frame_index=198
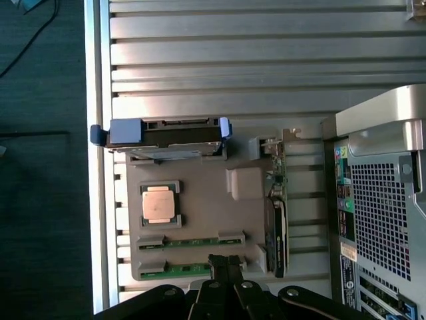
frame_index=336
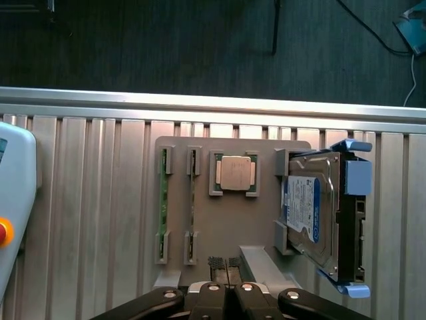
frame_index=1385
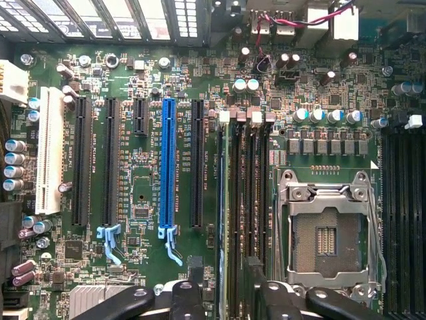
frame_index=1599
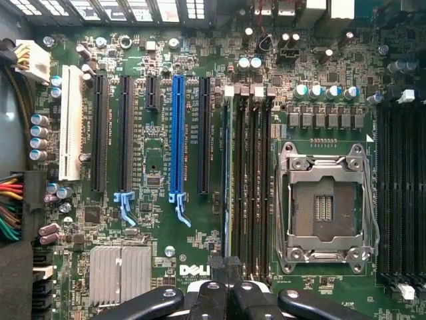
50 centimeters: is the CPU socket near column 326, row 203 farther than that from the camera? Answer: No.
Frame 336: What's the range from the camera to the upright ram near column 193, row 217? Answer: Approx. 34.1 centimeters.
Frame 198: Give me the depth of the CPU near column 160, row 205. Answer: Approx. 35.6 centimeters.
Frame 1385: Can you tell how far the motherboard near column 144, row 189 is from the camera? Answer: Approx. 19.0 centimeters.
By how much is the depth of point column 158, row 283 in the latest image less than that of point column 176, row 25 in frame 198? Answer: 18.5 centimeters.
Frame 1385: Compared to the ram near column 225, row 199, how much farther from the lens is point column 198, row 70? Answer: Approx. 2.8 centimeters.
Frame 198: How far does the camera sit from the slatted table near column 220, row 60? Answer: Approx. 39.0 centimeters.
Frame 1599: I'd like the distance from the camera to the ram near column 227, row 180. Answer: Approx. 19.1 centimeters.
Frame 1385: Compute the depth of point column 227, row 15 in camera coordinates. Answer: Approx. 18.1 centimeters.
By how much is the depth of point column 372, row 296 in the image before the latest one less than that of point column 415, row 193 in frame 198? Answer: 4.4 centimeters.
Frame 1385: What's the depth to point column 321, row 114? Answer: Approx. 19.0 centimeters.
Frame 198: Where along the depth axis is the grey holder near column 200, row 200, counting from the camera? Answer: Approx. 37.2 centimeters.
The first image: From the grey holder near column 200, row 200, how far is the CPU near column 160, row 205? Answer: Approx. 5.7 centimeters.
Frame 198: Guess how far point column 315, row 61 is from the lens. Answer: Approx. 39.4 centimeters.
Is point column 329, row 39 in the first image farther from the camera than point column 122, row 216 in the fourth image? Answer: Yes.
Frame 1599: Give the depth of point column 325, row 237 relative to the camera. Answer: Approx. 20.5 centimeters.
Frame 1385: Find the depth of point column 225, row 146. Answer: Approx. 17.6 centimeters.
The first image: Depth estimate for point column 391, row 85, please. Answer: Approx. 39.5 centimeters.
